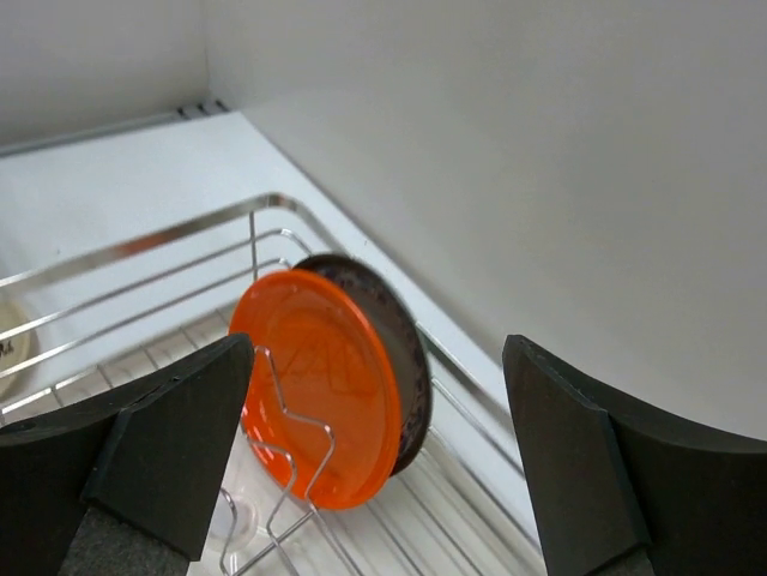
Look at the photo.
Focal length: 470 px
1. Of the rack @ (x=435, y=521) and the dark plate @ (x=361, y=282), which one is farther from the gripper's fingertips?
the rack
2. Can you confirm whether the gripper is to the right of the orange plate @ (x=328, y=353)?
yes
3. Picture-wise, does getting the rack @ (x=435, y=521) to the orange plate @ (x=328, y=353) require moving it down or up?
up
